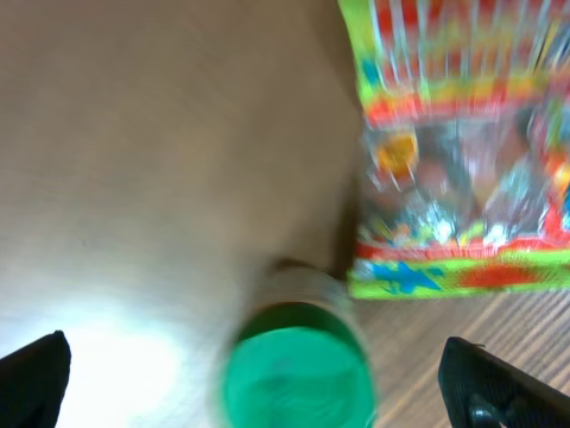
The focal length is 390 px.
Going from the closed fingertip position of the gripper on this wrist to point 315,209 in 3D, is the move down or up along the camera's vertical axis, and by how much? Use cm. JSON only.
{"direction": "up", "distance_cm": 3.7}

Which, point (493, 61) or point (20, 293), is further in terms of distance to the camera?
point (20, 293)

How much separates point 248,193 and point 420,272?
0.106 m

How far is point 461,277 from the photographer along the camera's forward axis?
208 mm

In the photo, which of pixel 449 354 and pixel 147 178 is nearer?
pixel 449 354

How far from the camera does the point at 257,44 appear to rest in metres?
0.221

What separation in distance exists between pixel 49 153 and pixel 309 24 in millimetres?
182

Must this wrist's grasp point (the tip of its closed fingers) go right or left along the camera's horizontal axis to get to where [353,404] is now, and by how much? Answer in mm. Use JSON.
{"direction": "right", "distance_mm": 34}

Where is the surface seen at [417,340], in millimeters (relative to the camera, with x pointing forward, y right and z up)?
(241, 80, -77)

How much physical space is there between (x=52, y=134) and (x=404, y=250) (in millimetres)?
225

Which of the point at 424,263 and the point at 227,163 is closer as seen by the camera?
the point at 424,263

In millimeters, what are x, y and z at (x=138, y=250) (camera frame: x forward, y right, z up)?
(245, -96, -24)

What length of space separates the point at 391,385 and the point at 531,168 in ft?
0.491

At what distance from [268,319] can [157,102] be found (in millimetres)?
149

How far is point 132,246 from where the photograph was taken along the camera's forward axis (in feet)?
0.802

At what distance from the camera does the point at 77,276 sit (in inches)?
9.85

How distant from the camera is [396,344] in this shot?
0.794 ft

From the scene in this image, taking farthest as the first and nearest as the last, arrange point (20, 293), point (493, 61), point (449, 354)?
point (20, 293) → point (493, 61) → point (449, 354)

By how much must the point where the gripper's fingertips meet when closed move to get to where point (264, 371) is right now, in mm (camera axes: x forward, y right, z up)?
(60, -1, -29)

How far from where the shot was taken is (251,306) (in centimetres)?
24.4

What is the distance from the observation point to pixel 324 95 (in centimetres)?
22.4

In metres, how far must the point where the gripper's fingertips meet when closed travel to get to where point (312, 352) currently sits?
0.064

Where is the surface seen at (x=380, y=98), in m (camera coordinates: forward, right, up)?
(0.205, 0.049, 0.060)

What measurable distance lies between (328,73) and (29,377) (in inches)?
7.92

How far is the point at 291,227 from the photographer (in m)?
0.236

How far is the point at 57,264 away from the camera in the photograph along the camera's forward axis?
0.250 m

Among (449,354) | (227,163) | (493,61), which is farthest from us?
(227,163)
